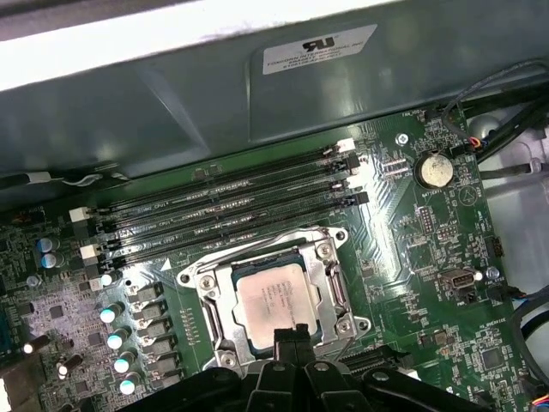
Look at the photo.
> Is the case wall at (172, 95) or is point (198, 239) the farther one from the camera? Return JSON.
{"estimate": "point (198, 239)"}
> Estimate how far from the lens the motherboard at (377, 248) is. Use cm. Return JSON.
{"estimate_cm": 21}
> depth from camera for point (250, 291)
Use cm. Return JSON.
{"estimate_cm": 19}
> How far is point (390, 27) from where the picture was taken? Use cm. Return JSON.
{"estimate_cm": 9}
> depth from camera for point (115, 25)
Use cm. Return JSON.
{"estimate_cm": 5}
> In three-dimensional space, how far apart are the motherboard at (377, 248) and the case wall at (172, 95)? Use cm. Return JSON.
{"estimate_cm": 15}
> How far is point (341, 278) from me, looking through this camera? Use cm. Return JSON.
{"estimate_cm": 20}
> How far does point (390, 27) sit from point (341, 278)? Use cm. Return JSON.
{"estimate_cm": 14}
